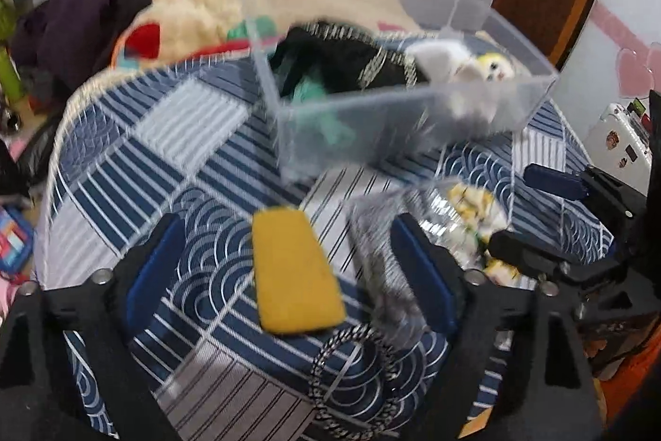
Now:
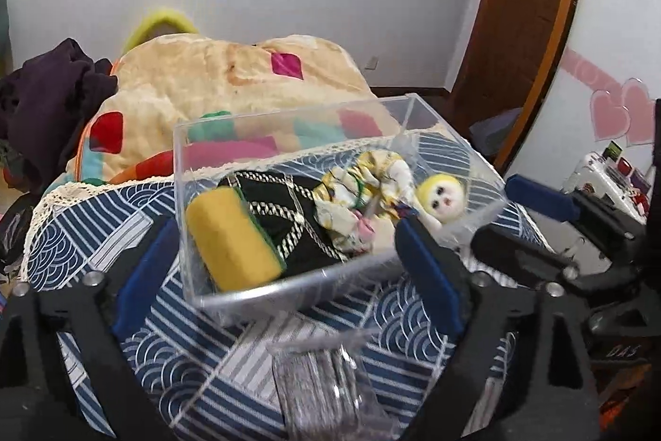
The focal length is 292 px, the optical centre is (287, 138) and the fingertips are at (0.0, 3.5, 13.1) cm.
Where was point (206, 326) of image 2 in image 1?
[269, 183]
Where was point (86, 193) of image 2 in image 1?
[128, 77]
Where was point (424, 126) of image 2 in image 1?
[469, 27]
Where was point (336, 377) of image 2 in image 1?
[429, 218]
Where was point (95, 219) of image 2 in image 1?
[139, 95]
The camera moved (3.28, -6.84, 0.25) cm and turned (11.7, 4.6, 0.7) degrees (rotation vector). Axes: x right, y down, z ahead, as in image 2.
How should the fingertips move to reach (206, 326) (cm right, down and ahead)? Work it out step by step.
Same point in image 1: (269, 183)
Lens distortion: too large to triangulate
Estimated depth ≈ 17.0 cm
Right of the camera ≈ -5.7 cm
Down from the camera ≈ 13.3 cm
Offset = (right, down, depth) − fingertips = (-5.7, 13.3, 17.0) − (0.0, 3.5, 13.1) = (-5.7, 9.8, 3.9) cm
Is that point where the fingertips would close? no
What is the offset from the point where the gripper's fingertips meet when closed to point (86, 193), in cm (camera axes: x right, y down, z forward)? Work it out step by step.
Same point in image 1: (128, 77)
Lens distortion: too large to triangulate
Estimated depth ≈ 25.3 cm
Right of the camera ≈ -21.5 cm
Down from the camera ≈ 5.8 cm
Offset = (right, down, depth) − fingertips = (-21.5, 5.8, 25.3) − (0.0, 3.5, 13.1) = (-21.5, 2.3, 12.2) cm
Is that point where the fingertips would close? no
